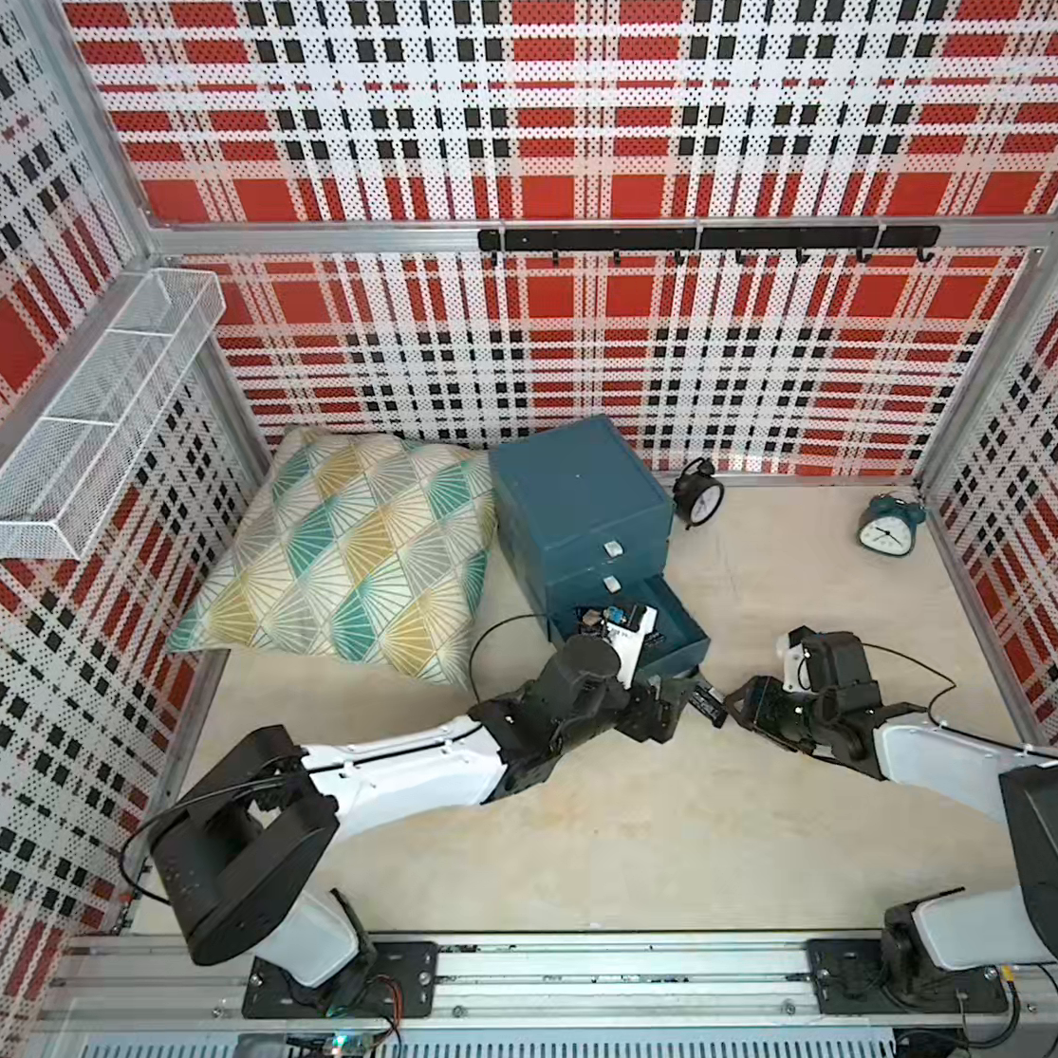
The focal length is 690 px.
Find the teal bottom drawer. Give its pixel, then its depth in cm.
(676, 637), 102.2 cm
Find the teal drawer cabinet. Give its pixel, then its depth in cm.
(584, 525), 87.4 cm
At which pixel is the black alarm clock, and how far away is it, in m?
(697, 494), 1.121 m
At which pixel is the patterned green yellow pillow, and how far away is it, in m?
(361, 545), 0.944 m
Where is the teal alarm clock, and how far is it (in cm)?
(889, 525), 110.4 cm
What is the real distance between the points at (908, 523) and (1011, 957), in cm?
67.5
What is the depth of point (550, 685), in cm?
63.9
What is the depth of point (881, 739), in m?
0.650
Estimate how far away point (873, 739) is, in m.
0.664
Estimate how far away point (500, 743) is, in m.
0.612
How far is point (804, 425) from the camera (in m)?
1.224
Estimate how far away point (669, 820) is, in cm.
86.4
